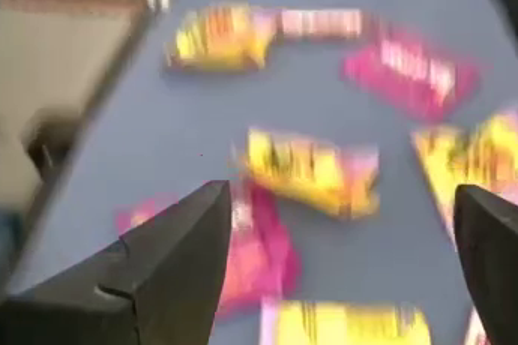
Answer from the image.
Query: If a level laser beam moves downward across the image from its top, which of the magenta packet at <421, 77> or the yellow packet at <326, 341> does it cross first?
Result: the magenta packet
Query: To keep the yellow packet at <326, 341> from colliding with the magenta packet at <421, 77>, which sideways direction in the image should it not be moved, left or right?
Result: right
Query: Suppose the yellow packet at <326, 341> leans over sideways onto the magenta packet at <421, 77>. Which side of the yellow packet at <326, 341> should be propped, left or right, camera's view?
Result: right
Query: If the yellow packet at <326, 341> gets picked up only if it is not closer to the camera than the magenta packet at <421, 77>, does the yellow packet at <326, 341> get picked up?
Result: no
